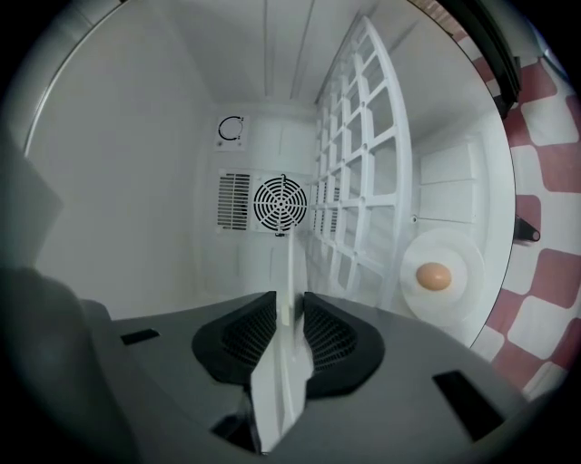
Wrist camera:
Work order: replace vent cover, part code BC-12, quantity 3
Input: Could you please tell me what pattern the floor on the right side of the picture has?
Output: A red and white checked pattern.
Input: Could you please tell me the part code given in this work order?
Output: BC-12
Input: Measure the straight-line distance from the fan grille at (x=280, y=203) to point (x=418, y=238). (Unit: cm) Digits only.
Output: 24.8
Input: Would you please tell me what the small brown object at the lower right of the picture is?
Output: It is an egg.
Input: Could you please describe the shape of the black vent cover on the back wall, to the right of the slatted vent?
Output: It is round, with concentric rings.
